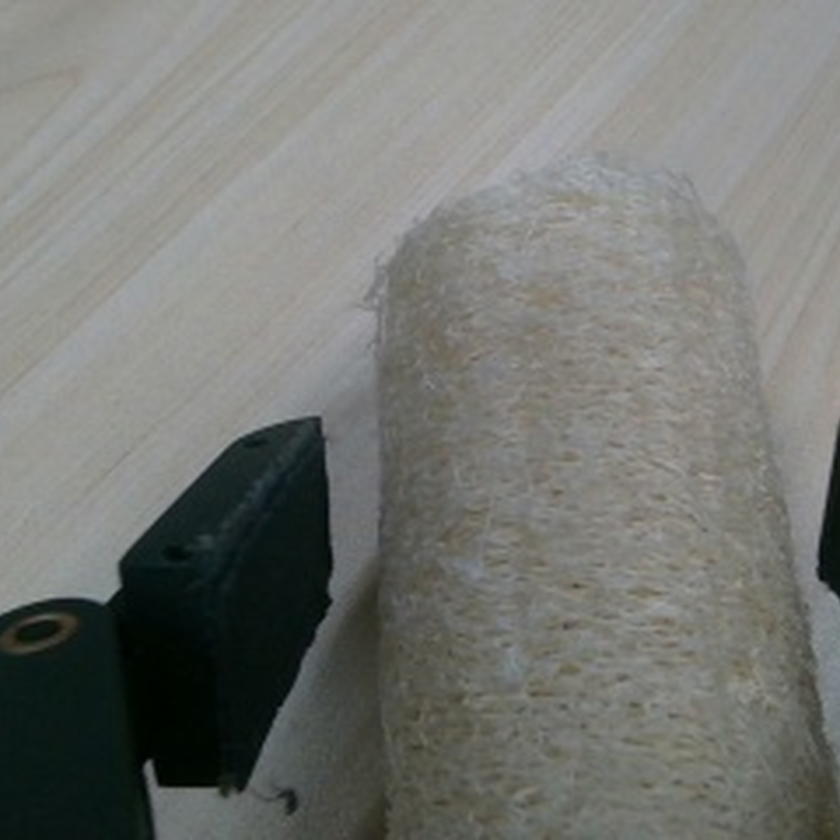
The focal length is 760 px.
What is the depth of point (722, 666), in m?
0.068
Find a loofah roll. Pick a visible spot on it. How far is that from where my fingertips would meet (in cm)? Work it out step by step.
Where the fingertips would meet: pixel (576, 470), depth ≈ 11.4 cm
Loofah roll: pixel (593, 526), depth ≈ 7.1 cm
Forward = object depth - fingertip depth = 7.1 - 11.4 = -4.3 cm
Right of the fingertips ≈ -0.2 cm
Down from the fingertips ≈ 0.2 cm
Total distance = √(forward² + right² + down²) = √((-4.3)² + (-0.2)² + 0.2²) = 4.3 cm
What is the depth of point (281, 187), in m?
0.147
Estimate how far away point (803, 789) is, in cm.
6.8
